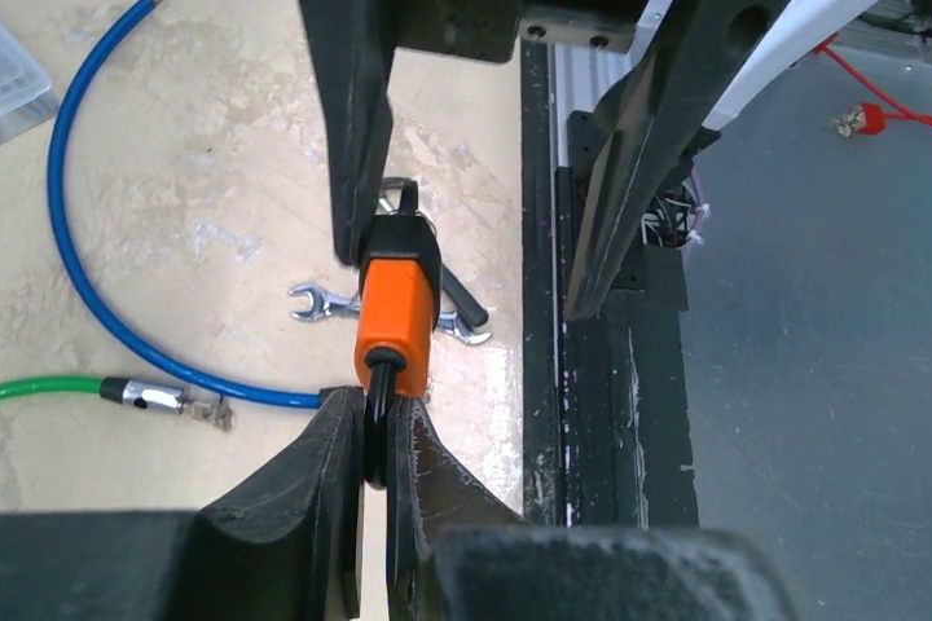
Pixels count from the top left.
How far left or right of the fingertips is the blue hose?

Left 94 millimeters

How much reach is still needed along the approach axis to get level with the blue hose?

~152 millimeters

